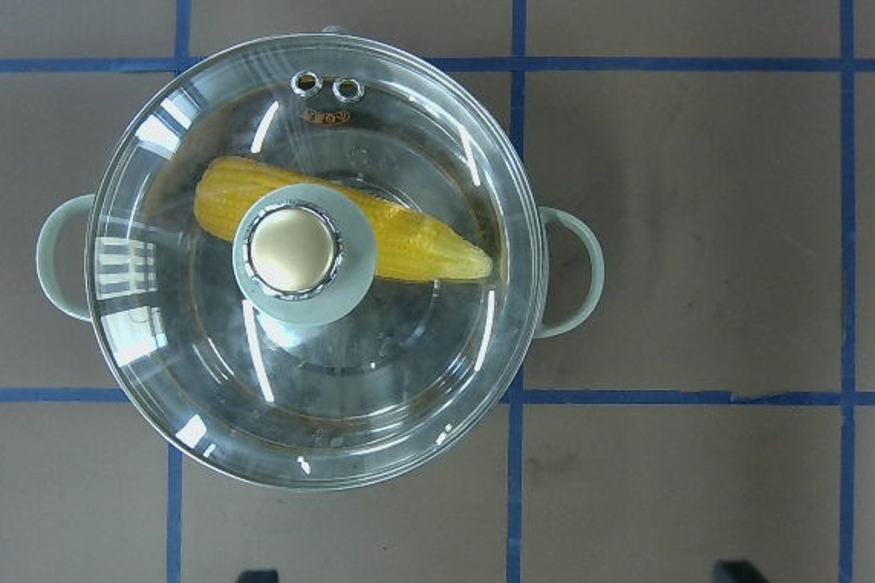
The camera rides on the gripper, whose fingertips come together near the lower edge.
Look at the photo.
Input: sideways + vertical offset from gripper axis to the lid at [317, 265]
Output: left by 0.066 m / up by 0.068 m
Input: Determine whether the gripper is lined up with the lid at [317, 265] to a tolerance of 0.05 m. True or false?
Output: false
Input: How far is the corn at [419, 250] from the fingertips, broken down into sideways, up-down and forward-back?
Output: left by 0.024 m / up by 0.074 m / forward by 0.267 m
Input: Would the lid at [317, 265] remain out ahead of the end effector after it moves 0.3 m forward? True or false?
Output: false
